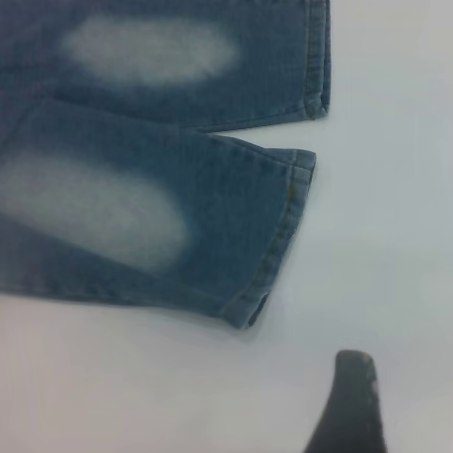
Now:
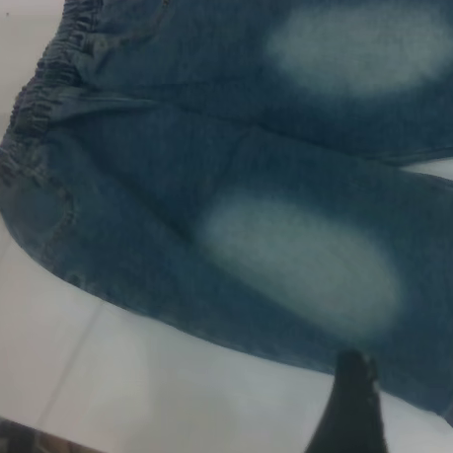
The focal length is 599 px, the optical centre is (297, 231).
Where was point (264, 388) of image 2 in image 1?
[43, 322]
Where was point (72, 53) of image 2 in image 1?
out of view
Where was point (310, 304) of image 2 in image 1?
[97, 244]
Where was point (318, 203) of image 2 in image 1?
[108, 161]
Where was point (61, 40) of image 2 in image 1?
out of view
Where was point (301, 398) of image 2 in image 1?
[84, 326]
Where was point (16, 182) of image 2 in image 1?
out of view
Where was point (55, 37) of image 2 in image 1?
out of view
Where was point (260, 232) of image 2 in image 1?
[46, 187]
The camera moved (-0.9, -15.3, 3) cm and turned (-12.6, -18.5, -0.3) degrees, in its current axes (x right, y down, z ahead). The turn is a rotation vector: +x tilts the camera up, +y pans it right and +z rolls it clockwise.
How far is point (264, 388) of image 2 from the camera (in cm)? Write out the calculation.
Match in image 1: (43, 322)
Lens distortion: small
Without the rotation = (43, 322) rotated by (12.6, 18.5, 0.3) degrees = (252, 186)
Disparity in y = 186 − 388 = -202 px
Pixels from centre = 186 − 231 = -45 px
Depth = (focal length × move down − pixels from centre × move ahead) / disparity = (599 × (-15.3) − (-45) × 3) / (-202) = (-9164.7 − (-135)) / (-202) = -9029.7 / (-202) = 44.7 cm
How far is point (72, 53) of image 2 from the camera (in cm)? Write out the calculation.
Match in image 1: out of view, so can't triangulate
Depth by eye ≈ 64.0 cm
